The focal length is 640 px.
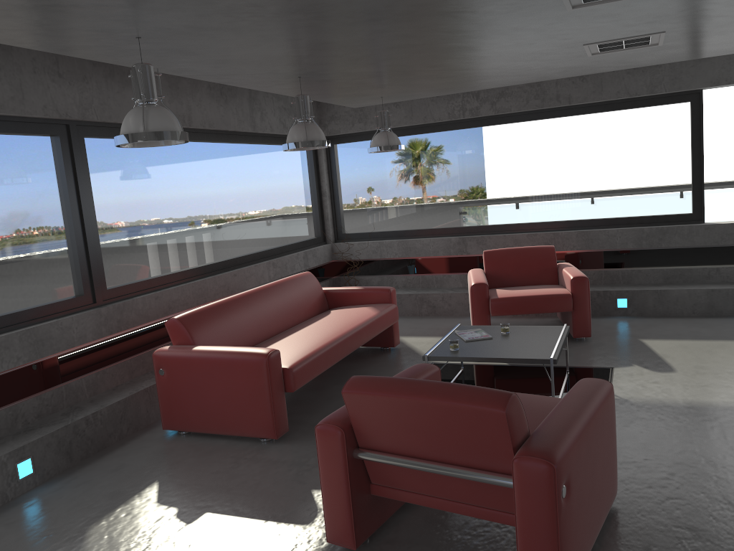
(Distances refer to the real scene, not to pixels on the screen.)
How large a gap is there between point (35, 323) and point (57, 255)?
1.90ft

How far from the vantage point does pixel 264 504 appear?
144 inches

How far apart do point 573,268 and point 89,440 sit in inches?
192

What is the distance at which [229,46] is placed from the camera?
3.80 metres

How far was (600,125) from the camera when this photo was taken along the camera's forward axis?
299 inches

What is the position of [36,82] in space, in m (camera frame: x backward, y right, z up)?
(-4.63, -2.40, 1.41)

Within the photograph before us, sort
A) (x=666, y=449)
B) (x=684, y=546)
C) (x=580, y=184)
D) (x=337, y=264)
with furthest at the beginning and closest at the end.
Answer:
(x=337, y=264)
(x=580, y=184)
(x=666, y=449)
(x=684, y=546)

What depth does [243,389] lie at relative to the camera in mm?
4494

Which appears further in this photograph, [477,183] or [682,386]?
[477,183]

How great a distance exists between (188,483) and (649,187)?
6.12 meters

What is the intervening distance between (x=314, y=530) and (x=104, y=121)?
3.75 metres

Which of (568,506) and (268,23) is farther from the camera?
(268,23)

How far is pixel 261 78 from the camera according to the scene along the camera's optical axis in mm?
4949

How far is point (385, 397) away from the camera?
2.79 meters

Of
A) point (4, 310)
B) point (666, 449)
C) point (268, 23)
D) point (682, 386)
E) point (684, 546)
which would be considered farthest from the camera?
point (682, 386)

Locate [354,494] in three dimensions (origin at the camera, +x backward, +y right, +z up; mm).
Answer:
(-3020, -60, -1040)

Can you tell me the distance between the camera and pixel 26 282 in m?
4.67

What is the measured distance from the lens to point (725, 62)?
683 cm

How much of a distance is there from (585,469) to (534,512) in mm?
376

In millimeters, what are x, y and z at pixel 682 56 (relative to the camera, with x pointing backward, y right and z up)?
(-5759, 2854, 1984)

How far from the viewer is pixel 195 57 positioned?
399 cm

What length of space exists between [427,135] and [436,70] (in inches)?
122

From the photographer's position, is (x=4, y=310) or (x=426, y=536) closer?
(x=426, y=536)
